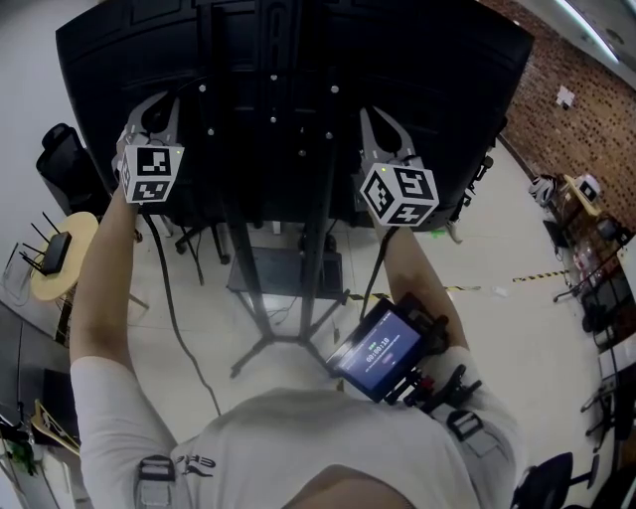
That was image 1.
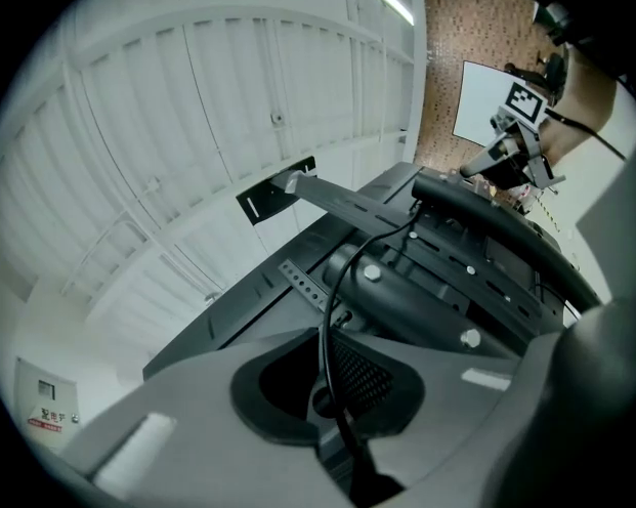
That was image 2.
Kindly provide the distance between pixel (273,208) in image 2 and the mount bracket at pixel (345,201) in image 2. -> 25.8cm
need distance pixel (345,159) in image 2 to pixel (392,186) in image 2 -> 201.0cm
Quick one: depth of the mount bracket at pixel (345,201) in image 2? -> 25.5cm
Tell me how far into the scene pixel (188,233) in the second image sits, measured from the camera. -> 105.8cm
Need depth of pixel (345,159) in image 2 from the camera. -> 204.9cm
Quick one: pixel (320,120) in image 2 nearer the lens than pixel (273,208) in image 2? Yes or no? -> no
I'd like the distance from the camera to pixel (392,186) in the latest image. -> 42.7cm
